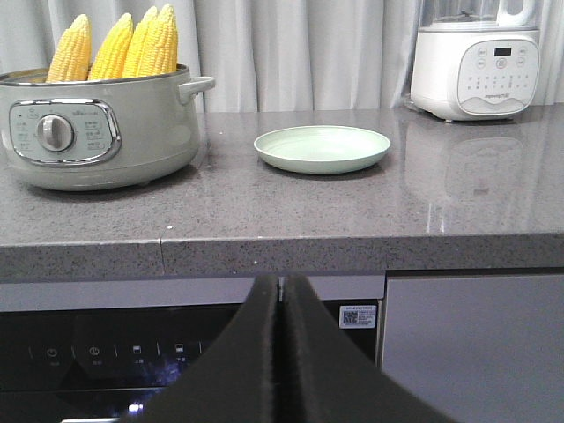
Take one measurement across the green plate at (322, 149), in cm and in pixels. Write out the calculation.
True size: about 19.0 cm
Edge pixels: (256, 149), (387, 149)
Size in pixels = 387 - 256 = 131 px
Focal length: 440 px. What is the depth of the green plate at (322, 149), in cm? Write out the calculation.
Distance = focal length * true size / size in pixels = 440 * 19.0 / 131 = 63.8 cm
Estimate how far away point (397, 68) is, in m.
0.992
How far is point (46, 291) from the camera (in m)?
0.461
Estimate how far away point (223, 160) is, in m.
0.668
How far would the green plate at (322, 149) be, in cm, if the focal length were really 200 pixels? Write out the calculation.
Distance = focal length * true size / size in pixels = 200 * 19.0 / 131 = 29.0 cm
